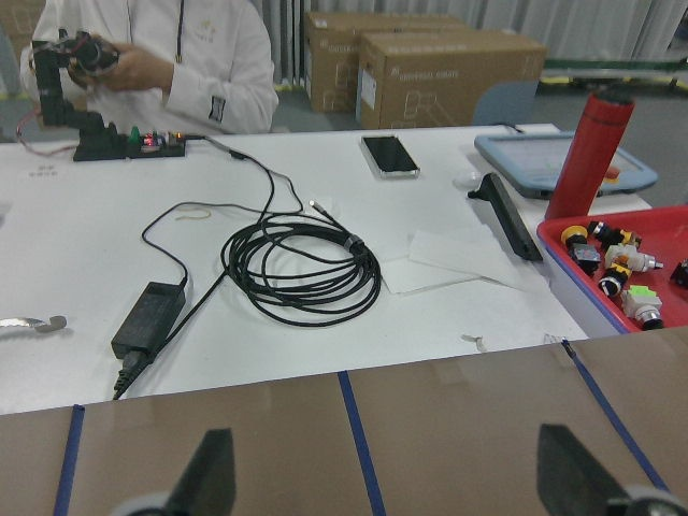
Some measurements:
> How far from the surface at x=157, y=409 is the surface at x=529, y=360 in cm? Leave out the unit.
35.9
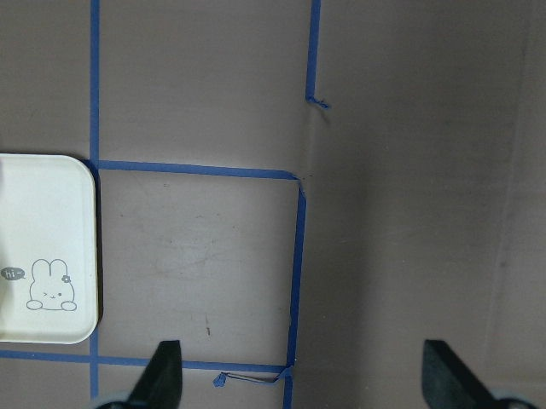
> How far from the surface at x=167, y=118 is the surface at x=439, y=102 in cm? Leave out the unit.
30.6
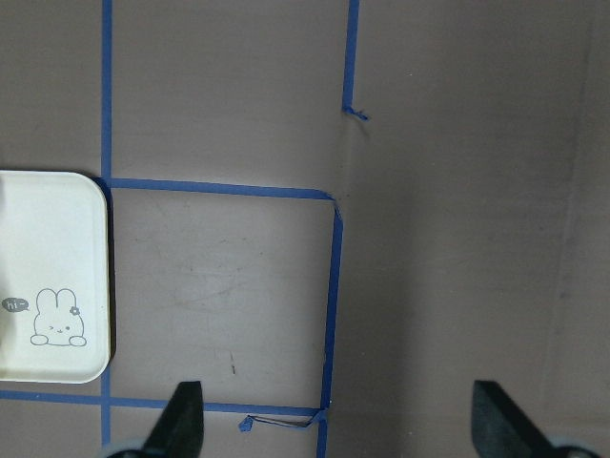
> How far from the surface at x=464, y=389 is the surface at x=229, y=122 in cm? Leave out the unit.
38.1
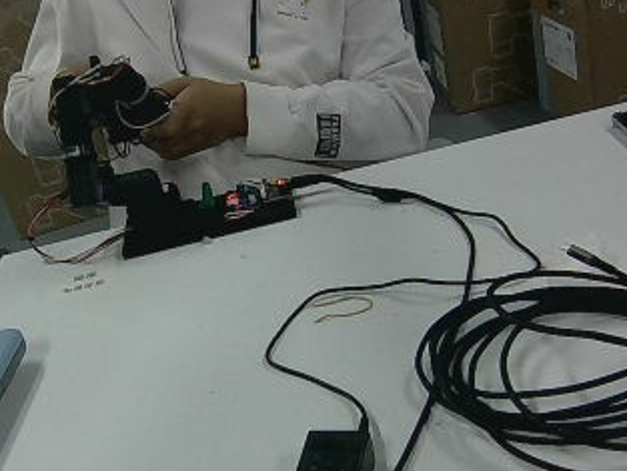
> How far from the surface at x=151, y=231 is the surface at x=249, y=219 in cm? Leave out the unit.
10.8
